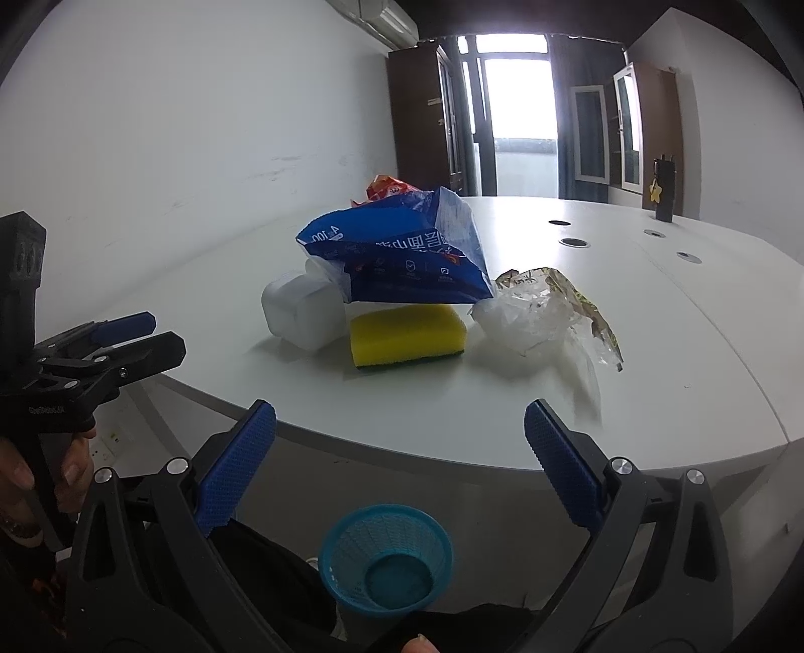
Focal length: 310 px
object length the yellow sponge at (414, 332) (cm) = 9
